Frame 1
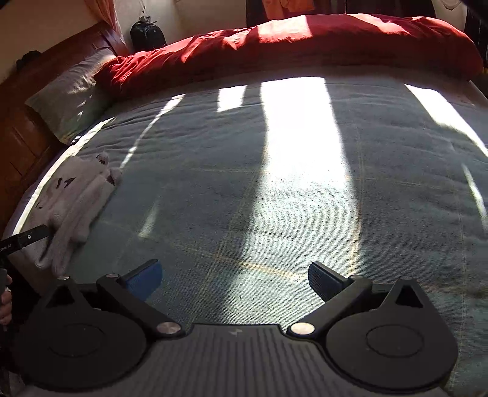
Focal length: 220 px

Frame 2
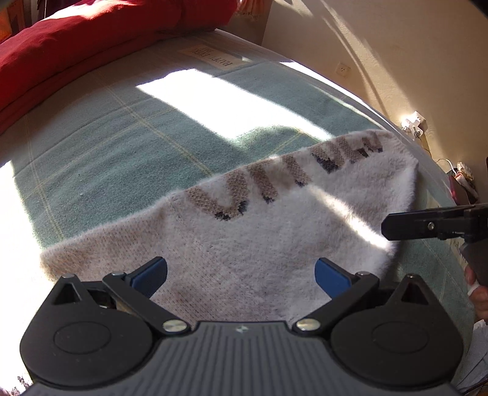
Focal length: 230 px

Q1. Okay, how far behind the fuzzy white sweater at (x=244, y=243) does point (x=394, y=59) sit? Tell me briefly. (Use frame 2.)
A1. Close to 71.3 centimeters.

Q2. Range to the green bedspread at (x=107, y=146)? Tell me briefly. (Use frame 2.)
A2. Approximately 23.3 centimeters.

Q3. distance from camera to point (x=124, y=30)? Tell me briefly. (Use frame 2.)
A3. Roughly 33.4 centimeters from the viewpoint.

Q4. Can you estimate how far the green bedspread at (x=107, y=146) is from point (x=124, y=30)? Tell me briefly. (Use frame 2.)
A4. 33.8 centimeters

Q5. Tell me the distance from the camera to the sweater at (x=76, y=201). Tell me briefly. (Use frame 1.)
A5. Somewhere near 35.7 centimeters.

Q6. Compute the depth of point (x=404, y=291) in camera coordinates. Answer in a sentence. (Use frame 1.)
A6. It's 7.2 centimeters away.

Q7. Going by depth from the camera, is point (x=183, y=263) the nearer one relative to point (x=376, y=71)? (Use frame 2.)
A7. yes

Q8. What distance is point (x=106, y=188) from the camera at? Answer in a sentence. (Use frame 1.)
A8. The depth is 41.4 centimeters.

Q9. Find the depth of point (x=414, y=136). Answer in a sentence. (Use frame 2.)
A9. Point (x=414, y=136) sits about 103.5 centimeters away.

